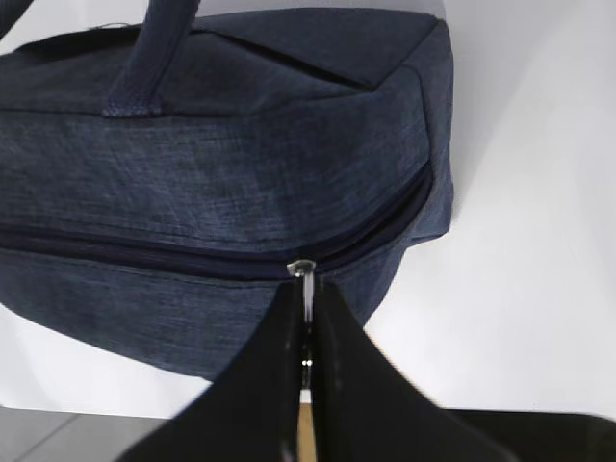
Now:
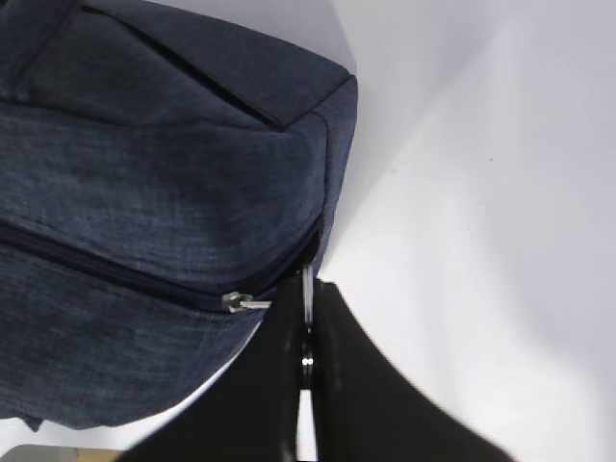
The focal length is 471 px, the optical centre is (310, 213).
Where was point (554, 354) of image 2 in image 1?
out of view
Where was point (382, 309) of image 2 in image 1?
[561, 240]
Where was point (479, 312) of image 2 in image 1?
out of view
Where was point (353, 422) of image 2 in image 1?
on the gripper
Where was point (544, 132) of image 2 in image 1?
out of view
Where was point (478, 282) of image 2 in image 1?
out of view
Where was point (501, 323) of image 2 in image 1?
out of view
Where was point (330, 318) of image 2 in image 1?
on the gripper
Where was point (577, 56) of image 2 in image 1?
out of view
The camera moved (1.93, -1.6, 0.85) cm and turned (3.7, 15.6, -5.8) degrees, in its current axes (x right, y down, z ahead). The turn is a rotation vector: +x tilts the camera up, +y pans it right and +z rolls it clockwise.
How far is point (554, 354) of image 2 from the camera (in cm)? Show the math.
In image 1: out of view, so can't triangulate
Depth by eye ≈ 29.7 cm
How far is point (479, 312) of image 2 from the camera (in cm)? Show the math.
In image 1: out of view, so can't triangulate
Depth by eye ≈ 30.1 cm
